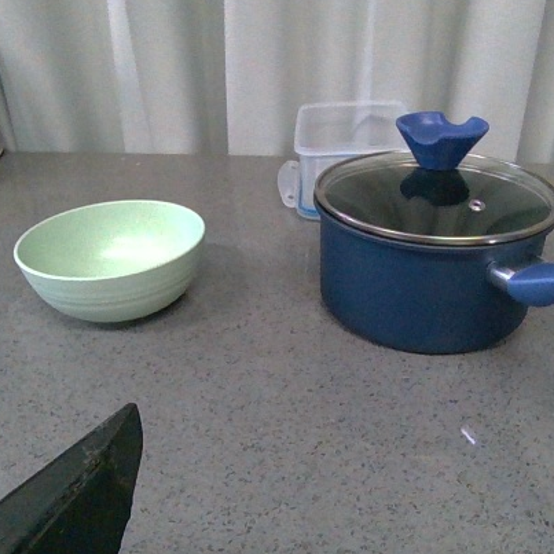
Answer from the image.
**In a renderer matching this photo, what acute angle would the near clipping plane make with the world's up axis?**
Roughly 28°

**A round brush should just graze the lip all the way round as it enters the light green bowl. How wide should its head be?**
Roughly 12 cm

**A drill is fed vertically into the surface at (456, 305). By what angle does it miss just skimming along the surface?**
Roughly 6°

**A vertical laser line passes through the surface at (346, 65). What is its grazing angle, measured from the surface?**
Roughly 2°

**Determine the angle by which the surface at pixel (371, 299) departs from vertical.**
Roughly 4°

